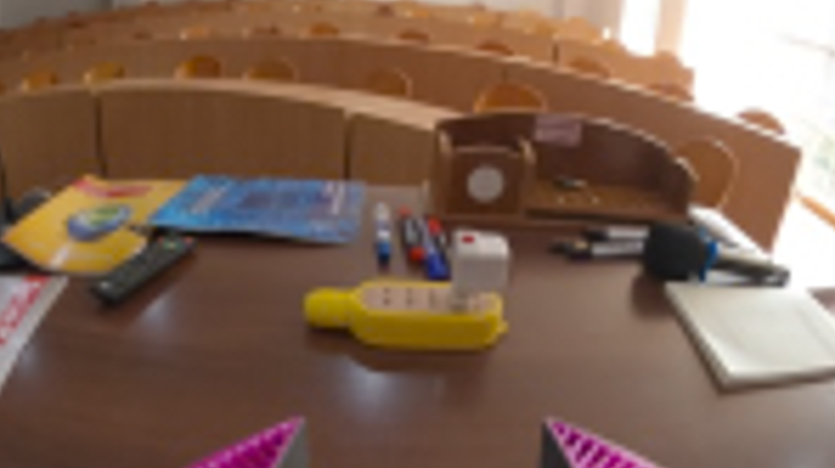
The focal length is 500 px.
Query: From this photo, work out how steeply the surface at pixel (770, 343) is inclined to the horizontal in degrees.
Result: 2
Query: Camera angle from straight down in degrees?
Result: 63
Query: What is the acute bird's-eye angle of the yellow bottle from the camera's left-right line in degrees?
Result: 2
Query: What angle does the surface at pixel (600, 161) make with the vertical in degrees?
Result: 2
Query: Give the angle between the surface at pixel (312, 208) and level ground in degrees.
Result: 2
